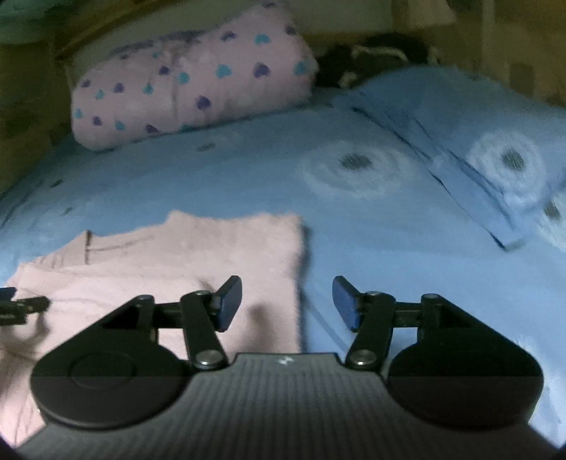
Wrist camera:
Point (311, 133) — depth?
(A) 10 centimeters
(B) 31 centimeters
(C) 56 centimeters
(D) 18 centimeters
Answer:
(C)
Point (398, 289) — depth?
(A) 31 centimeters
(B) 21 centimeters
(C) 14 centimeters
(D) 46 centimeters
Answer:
(B)
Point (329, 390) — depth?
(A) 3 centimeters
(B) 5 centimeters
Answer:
(B)
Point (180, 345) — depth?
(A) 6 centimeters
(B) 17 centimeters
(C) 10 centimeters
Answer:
(B)
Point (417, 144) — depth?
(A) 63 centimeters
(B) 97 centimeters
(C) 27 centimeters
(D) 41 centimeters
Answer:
(D)
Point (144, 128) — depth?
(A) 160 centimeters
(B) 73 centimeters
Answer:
(B)
